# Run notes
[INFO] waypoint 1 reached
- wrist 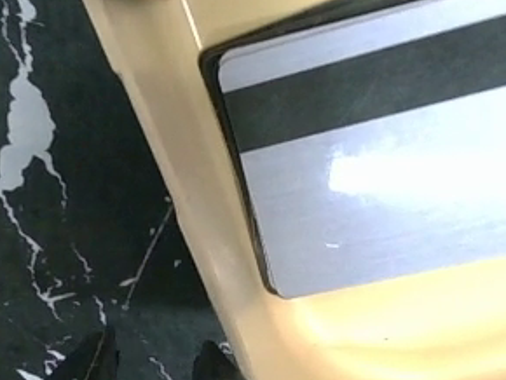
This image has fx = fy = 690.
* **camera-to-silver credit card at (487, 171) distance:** 14.2 centimeters
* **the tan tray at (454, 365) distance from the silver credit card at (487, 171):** 5.0 centimeters
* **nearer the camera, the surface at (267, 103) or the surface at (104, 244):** the surface at (267, 103)
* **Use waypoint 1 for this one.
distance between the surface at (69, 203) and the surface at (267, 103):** 5.3 centimeters
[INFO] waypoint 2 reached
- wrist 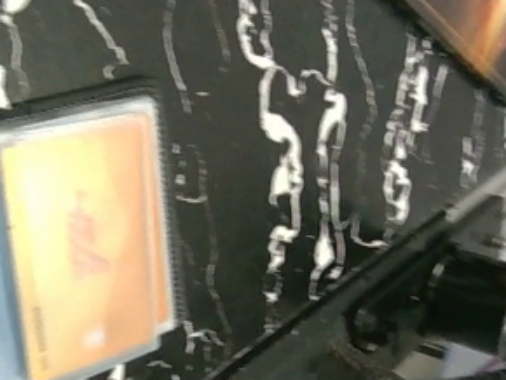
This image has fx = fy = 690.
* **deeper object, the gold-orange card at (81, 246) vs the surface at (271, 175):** the surface at (271, 175)
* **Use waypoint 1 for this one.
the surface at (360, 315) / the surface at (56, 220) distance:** 7.5 centimeters
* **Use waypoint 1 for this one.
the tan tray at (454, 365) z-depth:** 16.5 centimeters
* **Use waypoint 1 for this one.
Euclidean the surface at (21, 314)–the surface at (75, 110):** 5.7 centimeters
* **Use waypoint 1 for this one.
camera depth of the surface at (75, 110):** 15.0 centimeters
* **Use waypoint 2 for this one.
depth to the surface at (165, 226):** 26.4 centimeters
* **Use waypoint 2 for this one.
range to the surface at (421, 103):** 43.1 centimeters
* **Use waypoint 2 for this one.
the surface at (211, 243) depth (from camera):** 30.8 centimeters
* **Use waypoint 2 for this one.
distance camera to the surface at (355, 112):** 37.8 centimeters
